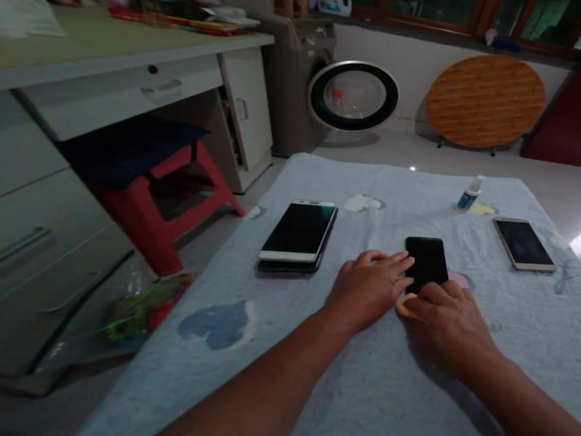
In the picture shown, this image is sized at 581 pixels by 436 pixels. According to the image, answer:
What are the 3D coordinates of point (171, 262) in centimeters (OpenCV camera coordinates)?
(-32.3, 16.5, 114.5)

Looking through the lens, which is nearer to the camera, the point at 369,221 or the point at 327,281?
the point at 327,281

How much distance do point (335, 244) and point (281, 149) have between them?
3.920 feet

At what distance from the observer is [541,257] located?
0.40 meters

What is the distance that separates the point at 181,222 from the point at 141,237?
13.5 centimetres

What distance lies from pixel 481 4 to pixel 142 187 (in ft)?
6.69

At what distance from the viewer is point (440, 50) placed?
1.38m

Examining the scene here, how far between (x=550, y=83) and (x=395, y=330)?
2.11m

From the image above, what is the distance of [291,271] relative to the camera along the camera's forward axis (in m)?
0.43

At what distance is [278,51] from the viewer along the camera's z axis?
3.778 ft

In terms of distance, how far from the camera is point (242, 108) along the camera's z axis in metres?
1.08

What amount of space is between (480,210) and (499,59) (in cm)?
165.0

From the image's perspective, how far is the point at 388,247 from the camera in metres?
0.47

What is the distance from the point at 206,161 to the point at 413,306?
88.7 cm

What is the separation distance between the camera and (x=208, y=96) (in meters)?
0.98

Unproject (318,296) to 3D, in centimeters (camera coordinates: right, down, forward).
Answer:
(3.9, 13.6, 42.4)

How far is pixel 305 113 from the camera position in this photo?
138.9cm

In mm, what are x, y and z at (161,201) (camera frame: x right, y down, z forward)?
(-459, -104, 1420)

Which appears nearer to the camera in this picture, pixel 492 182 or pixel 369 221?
pixel 369 221

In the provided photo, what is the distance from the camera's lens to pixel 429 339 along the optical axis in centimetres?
30.8
